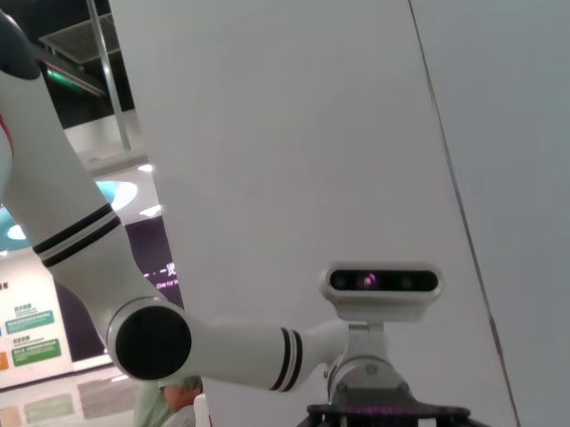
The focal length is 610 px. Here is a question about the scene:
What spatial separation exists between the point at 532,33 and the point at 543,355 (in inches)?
15.12

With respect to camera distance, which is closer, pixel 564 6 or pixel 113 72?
pixel 564 6

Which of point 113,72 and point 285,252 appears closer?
point 285,252

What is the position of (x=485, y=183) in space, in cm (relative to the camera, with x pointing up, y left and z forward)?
(3.7, -24.4, 74.5)

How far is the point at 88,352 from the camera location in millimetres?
4401

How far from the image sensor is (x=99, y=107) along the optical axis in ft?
13.34

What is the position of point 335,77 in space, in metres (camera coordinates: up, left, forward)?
(0.174, -0.065, 0.785)

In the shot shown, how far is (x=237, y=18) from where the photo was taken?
0.81 m

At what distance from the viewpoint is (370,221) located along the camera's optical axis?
0.77 metres

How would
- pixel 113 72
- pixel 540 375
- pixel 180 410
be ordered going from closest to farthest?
pixel 540 375, pixel 180 410, pixel 113 72

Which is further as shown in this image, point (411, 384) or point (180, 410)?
point (180, 410)

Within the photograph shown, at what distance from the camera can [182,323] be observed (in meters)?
0.49

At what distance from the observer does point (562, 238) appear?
725 millimetres

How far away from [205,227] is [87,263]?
354 millimetres

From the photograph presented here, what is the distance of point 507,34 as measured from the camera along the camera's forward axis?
29.29 inches

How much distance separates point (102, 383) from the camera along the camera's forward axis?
14.613 ft

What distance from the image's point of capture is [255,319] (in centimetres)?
79.2

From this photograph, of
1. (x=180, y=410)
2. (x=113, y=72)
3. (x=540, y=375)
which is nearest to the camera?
(x=540, y=375)

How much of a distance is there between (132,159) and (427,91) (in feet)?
10.43

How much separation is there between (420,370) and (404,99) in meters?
0.34

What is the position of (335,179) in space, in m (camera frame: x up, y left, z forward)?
(0.044, -0.065, 0.781)

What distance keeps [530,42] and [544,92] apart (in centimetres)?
6.3

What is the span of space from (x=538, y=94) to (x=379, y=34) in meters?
0.21
